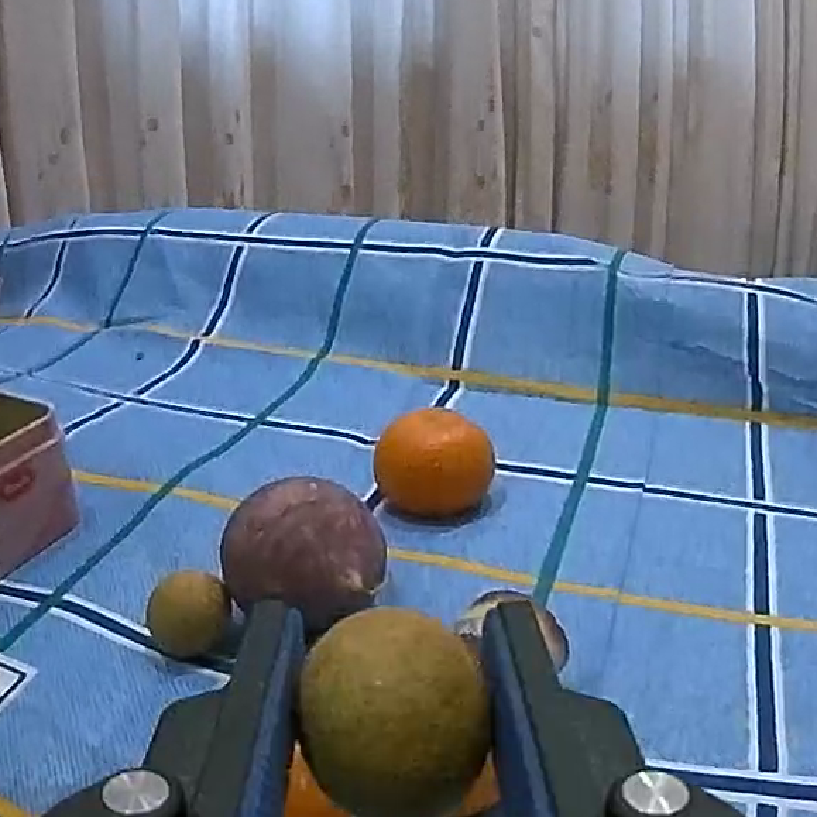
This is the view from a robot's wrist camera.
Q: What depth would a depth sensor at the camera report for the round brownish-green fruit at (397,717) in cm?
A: 9.9 centimeters
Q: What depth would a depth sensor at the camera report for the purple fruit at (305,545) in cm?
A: 24.7 centimeters
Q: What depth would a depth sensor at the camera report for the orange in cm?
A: 32.6 centimeters
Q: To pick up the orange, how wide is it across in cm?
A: 4.7 centimeters
